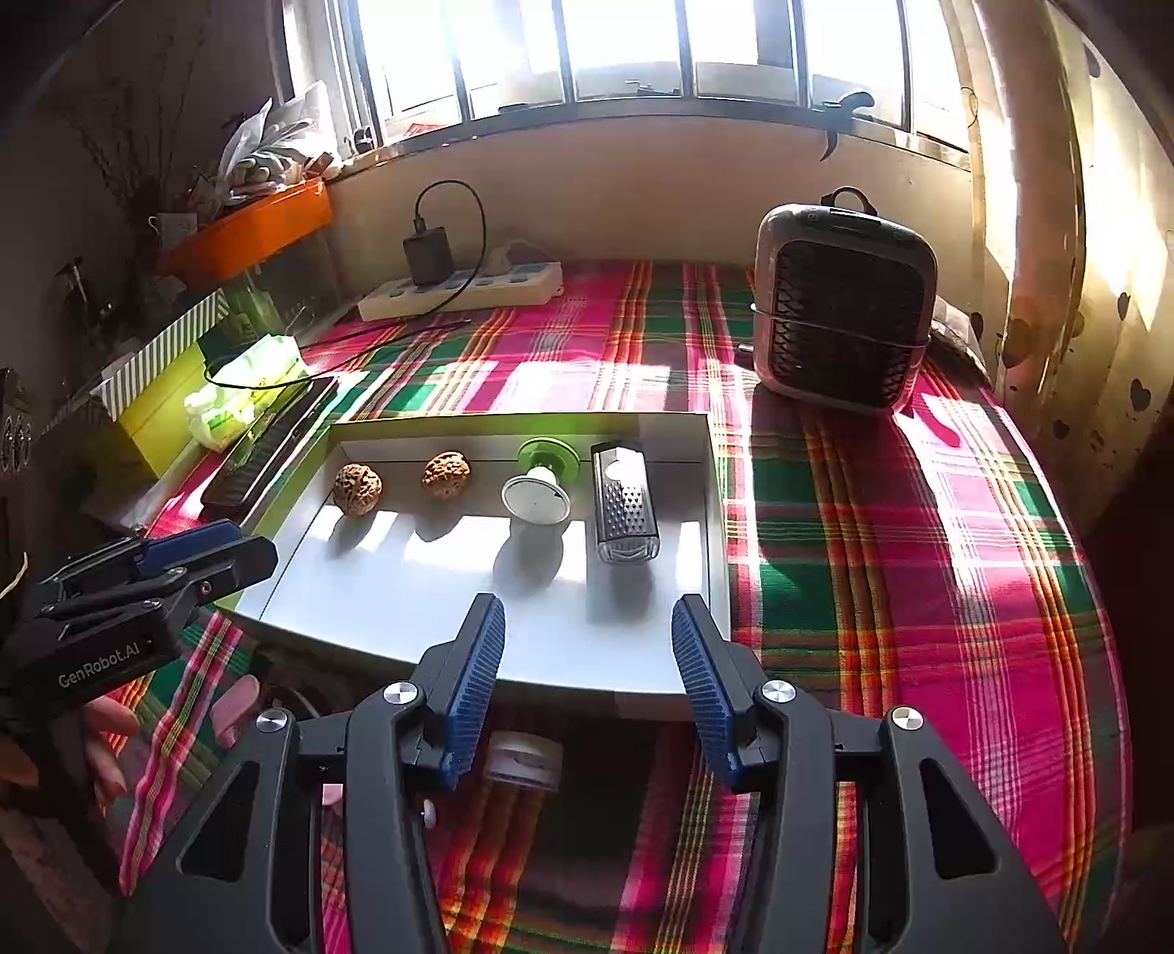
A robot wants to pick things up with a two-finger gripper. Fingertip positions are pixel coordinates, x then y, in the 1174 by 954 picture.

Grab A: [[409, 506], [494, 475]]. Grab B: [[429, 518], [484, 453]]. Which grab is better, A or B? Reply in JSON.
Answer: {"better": "A", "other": "blocked"}

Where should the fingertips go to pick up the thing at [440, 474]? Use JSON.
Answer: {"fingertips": [[399, 504], [505, 475]]}

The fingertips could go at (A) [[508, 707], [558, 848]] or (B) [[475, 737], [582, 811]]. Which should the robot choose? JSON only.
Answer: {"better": "B", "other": "blocked"}

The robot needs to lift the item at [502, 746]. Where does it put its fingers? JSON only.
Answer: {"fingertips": [[467, 779], [595, 756]]}

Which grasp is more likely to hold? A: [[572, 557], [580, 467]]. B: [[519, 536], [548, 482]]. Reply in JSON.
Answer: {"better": "B", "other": "slips"}

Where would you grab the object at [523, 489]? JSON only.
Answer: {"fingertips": [[517, 539], [571, 492]]}

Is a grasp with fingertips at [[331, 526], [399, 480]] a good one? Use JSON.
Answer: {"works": true}

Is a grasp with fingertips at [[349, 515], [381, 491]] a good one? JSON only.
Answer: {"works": false, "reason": "too_narrow"}

